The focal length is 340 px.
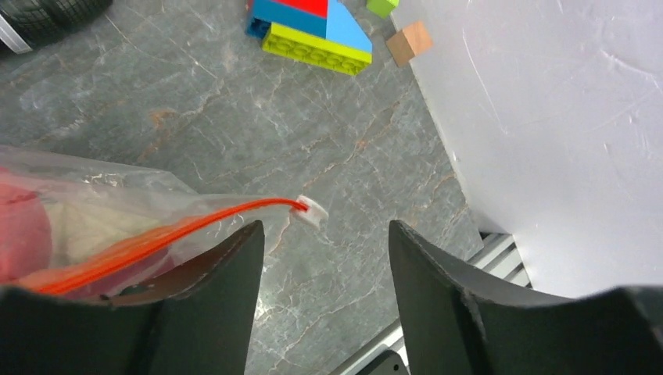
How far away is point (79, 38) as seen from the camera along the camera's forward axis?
24.2cm

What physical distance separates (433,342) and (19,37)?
28.1 cm

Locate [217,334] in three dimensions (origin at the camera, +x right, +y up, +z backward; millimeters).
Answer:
(-29, -37, -86)

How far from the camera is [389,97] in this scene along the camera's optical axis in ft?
1.167

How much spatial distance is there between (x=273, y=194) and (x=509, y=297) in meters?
0.244

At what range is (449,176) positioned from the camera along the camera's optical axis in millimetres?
384

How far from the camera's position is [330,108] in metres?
0.325

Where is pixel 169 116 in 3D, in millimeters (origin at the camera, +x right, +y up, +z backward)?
(-126, 57, -264)

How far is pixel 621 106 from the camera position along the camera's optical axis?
0.271 meters

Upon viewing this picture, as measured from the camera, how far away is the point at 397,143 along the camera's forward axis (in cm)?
35.6

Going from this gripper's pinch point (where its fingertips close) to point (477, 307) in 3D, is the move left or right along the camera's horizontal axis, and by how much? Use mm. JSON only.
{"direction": "right", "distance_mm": 28}

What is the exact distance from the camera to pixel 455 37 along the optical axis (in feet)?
1.184

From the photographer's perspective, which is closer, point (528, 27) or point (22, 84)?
point (22, 84)

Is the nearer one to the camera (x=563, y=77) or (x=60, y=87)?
(x=60, y=87)

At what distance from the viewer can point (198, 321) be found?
0.073 meters

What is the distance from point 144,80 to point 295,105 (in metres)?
0.123

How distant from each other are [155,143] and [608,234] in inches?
16.45

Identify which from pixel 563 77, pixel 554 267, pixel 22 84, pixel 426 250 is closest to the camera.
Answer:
pixel 426 250

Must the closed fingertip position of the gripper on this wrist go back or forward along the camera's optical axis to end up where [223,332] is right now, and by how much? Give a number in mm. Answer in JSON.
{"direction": "back", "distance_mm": 58}

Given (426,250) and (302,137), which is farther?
(302,137)

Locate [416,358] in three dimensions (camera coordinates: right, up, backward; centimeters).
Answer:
(2.6, -5.1, -10.2)

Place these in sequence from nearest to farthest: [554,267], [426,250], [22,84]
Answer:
[426,250] → [22,84] → [554,267]

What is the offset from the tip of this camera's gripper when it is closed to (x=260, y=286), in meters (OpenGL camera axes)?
(-0.057, -0.066, -0.136)

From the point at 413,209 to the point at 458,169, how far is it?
0.114 metres

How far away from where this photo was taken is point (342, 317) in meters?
0.316

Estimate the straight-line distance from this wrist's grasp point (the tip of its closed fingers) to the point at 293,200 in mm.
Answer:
157

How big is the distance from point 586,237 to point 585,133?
11.4 cm
